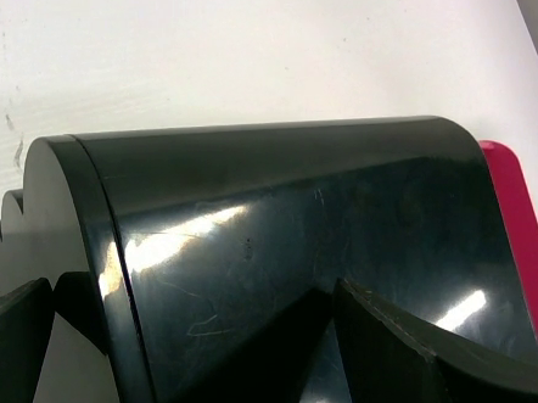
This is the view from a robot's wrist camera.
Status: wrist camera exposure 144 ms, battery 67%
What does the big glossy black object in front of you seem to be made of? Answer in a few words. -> Shiny hard plastic
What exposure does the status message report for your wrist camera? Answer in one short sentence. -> The wrist camera exposure is 144 ms.
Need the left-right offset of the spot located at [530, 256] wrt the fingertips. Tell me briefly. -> About 0.226 m right, I think.
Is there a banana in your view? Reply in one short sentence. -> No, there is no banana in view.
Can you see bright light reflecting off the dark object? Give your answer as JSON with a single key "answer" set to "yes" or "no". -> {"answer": "yes"}
